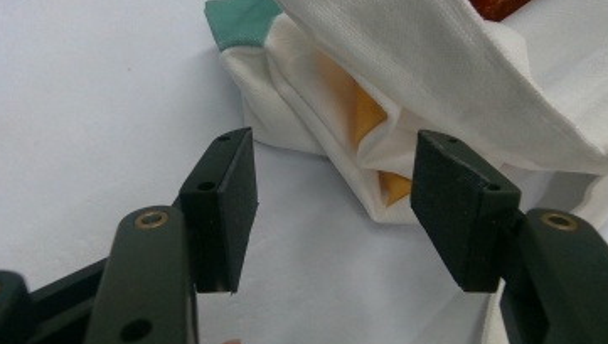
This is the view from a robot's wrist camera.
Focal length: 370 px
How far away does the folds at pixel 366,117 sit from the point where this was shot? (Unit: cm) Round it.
14 centimetres
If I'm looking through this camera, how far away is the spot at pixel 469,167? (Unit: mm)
84 millimetres
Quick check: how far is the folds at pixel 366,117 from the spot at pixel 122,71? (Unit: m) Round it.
0.12 metres
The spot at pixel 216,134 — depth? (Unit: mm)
170 millimetres
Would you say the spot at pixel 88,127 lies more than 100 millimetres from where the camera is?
yes
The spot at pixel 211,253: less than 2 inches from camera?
no
